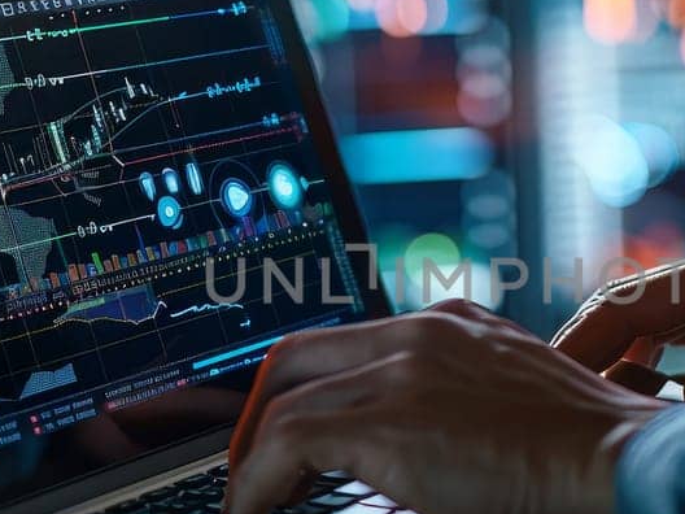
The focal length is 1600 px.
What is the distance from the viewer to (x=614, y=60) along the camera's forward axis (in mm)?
3117

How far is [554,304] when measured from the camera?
297 cm

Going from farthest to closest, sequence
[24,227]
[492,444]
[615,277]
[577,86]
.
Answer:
1. [577,86]
2. [615,277]
3. [24,227]
4. [492,444]

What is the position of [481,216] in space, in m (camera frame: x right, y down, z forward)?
(0.27, -0.08, 3.14)

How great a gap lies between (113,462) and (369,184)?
246 cm

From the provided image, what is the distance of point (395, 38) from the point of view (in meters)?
3.16

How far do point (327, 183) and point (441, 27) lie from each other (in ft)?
7.11

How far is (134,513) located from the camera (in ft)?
2.35

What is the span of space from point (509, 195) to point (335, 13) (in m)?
0.50

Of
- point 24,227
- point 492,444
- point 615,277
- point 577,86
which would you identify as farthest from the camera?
point 577,86

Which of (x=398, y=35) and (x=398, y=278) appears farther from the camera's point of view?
(x=398, y=35)

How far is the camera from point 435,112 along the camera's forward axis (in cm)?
316

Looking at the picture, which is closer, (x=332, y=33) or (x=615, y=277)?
(x=615, y=277)

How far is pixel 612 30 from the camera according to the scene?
312cm

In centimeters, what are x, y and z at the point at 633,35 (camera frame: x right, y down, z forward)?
(58, -44, 314)

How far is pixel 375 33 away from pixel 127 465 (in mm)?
2435

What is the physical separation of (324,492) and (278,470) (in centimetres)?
10

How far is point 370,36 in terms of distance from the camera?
10.4 feet

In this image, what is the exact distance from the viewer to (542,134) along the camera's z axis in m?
2.99

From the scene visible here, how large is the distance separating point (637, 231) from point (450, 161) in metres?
0.41

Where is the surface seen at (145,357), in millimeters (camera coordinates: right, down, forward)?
(-99, 51, 827)

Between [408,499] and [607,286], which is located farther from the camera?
[607,286]

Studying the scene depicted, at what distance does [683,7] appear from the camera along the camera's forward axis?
3153 mm
